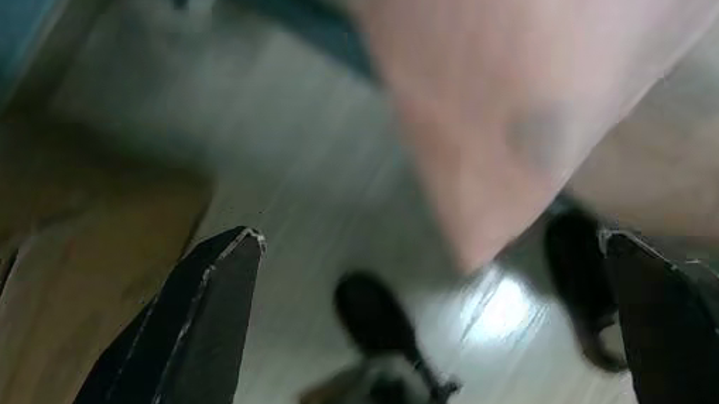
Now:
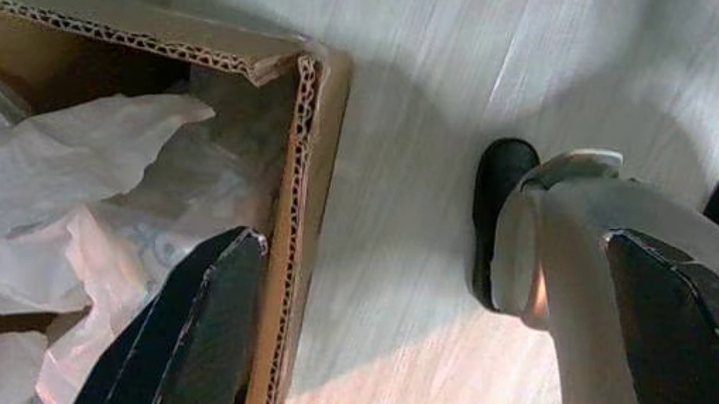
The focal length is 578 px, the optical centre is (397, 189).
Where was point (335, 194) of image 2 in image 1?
hidden
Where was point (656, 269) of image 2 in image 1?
on the gripper
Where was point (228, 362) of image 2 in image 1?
on the gripper
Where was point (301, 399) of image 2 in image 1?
out of view
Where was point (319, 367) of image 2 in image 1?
out of view
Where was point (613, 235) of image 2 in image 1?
on the gripper
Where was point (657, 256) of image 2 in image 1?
on the gripper
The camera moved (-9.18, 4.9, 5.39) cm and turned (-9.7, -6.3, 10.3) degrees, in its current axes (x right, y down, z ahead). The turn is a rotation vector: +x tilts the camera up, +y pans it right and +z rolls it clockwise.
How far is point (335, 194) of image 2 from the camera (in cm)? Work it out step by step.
In image 1: hidden, so can't triangulate
Depth by eye ≈ 62.7 cm
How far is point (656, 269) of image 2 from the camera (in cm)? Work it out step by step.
In image 1: it moves with the camera, so can't triangulate
Depth by eye ≈ 9.4 cm
